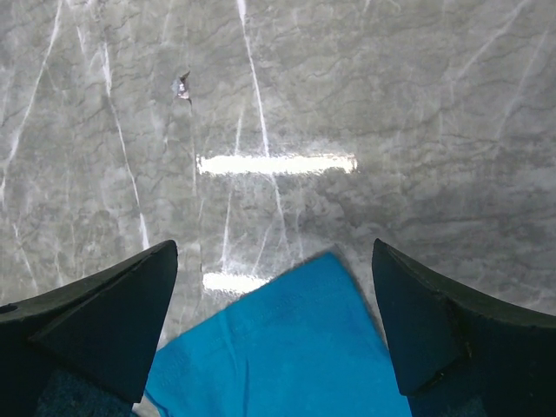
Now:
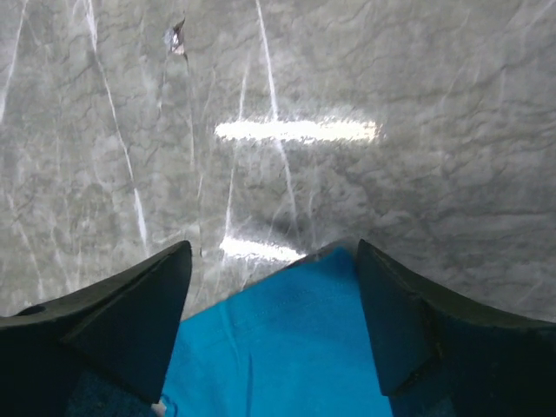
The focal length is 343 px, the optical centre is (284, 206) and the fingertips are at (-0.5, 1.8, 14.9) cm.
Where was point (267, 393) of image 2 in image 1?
[262, 396]
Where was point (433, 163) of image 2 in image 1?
[394, 183]
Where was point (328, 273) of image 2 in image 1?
[316, 278]
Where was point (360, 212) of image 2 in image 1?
[338, 225]
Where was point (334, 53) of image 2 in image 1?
[313, 99]
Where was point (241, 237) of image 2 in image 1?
[237, 252]
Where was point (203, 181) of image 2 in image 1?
[204, 204]
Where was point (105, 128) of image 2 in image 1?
[115, 160]
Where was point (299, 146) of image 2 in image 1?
[286, 172]
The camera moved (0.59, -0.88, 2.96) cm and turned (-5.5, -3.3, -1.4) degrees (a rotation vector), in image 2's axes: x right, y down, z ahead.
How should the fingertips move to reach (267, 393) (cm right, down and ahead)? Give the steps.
Match in image 1: (262, 396)
Lens distortion: small
Without the rotation = (262, 396) rotated by (5.5, 3.3, 1.4) degrees = (278, 354)
Disparity in y = 354 - 393 = -39 px
Pixels from centre = 354 - 206 = 148 px
Depth = (focal length * move down - pixels from centre * move ahead) / disparity = (343 * (-0.88) - 148 * 2.96) / (-39) = (-301.84 - 438.08) / (-39) = -739.92 / (-39) = 19.0 cm
Right of the camera: about -1.0 cm
Down from the camera: about 10.5 cm
From the fingertips = (right, down, depth) - fingertips = (-1.0, 10.5, 19.0) - (-0.5, 1.8, 14.9) = (-0.5, 8.7, 4.1) cm
Would the fingertips close on that exact spot? no
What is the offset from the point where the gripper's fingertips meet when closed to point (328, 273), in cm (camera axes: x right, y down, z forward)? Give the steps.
Match in image 1: (316, 278)
Lens distortion: small
Without the rotation = (316, 278) rotated by (5.5, 3.3, 1.4) degrees = (334, 246)
Disparity in y = 246 - 273 = -27 px
Pixels from centre = 246 - 206 = 40 px
Depth = (focal length * move down - pixels from centre * move ahead) / disparity = (343 * (-0.88) - 40 * 2.96) / (-27) = (-301.84 - 118.4) / (-27) = -420.24 / (-27) = 15.6 cm
Right of the camera = (x - centre x) * depth / focal length = (328 - 284) * 15.6 / 343 = 2.0 cm
Down from the camera = (y - centre y) * depth / focal length = (273 - 206) * 15.6 / 343 = 3.0 cm
From the fingertips = (right, down, depth) - fingertips = (2.0, 3.0, 15.6) - (-0.5, 1.8, 14.9) = (2.5, 1.2, 0.7) cm
Would the fingertips close on that exact spot? maybe
